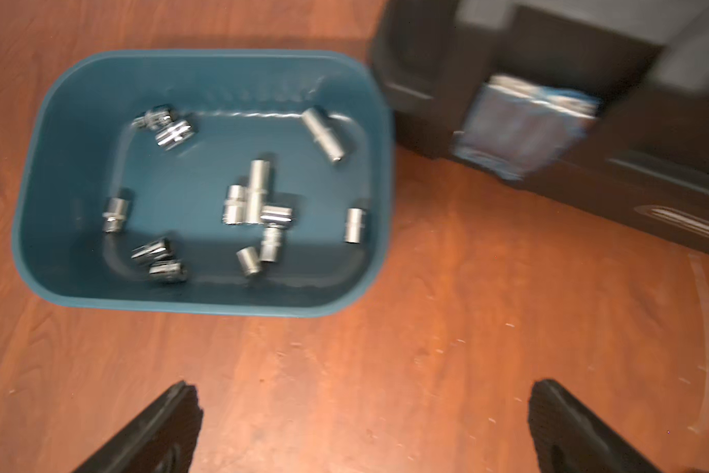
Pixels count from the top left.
- What's the distance between the gripper's fingertips and the small chrome socket at pixel (235, 193) (cm)?
- 21.8 cm
- How far is the long chrome cylindrical socket at pixel (325, 137) from me, looking through this camera (cm)?
- 28.2 cm
- Which way and how far, on each of its three axes, should the hand travel to reach the teal storage box at pixel (243, 94) (cm)?
- left: 10.6 cm, then up: 3.9 cm, then forward: 23.0 cm
- Is my end effector aligned on the long chrome cylindrical socket at pixel (325, 137) inside 1.8 cm?
- no
